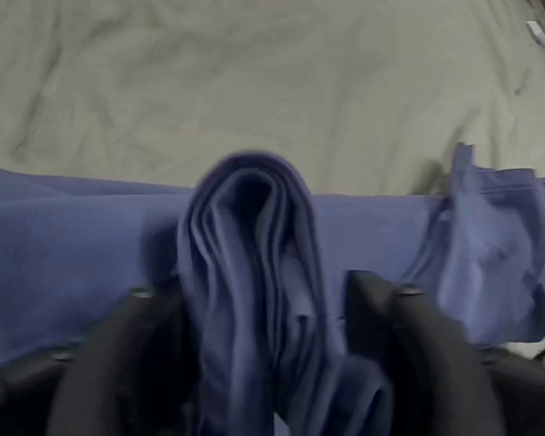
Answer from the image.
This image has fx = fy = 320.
| distance camera to pixel (256, 161) | 9.7 cm |
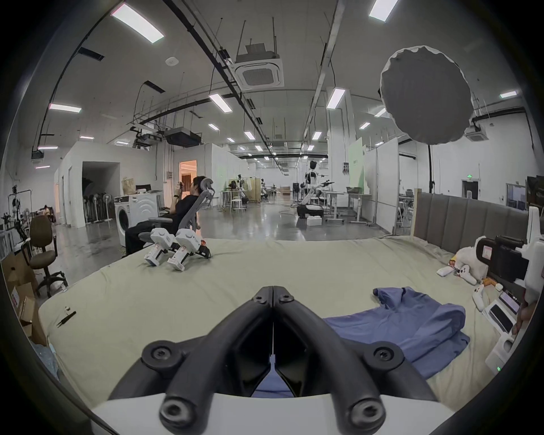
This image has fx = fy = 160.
| distance camera to pixel (154, 249) | 68.0 cm |
